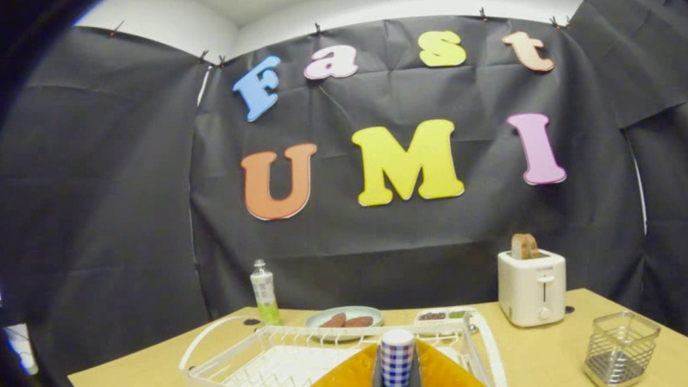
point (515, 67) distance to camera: 83 centimeters
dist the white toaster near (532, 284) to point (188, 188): 125 centimeters
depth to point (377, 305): 81 centimeters
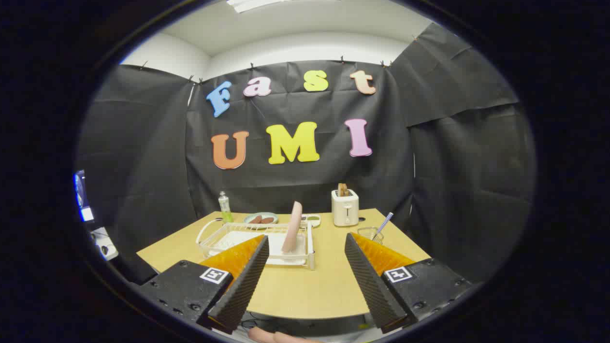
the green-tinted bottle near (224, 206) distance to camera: 76 centimeters
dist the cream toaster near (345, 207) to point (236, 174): 78 centimeters
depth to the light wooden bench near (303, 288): 29 centimeters
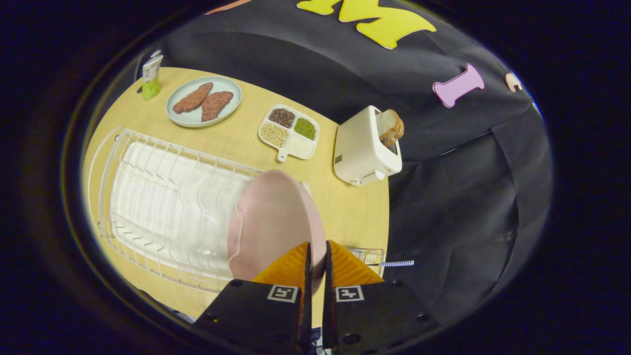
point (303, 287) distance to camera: 7 centimeters
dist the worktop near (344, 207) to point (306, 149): 23 centimeters
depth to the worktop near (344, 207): 48 centimeters
